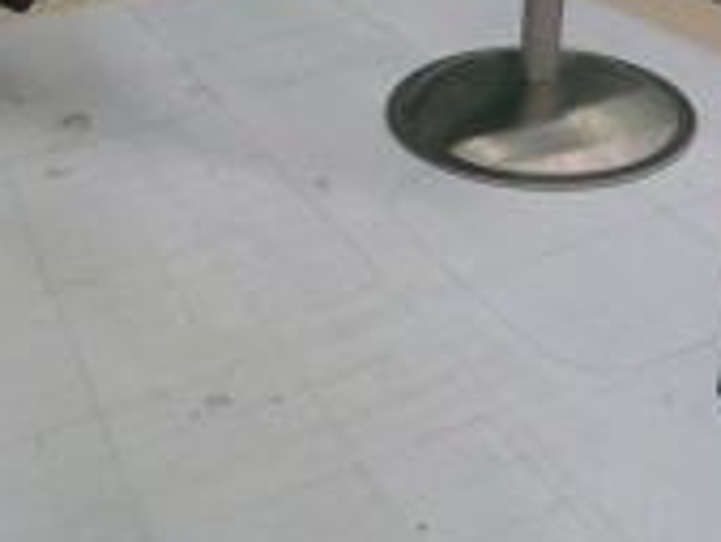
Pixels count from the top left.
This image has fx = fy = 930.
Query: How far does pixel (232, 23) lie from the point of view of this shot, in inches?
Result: 23.8
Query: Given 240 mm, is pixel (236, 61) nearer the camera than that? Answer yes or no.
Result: No
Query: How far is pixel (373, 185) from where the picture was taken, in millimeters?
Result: 438
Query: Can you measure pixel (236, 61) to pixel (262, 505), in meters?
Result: 0.337
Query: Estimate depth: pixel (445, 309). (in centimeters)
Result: 36.6
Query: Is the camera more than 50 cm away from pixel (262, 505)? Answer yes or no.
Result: No
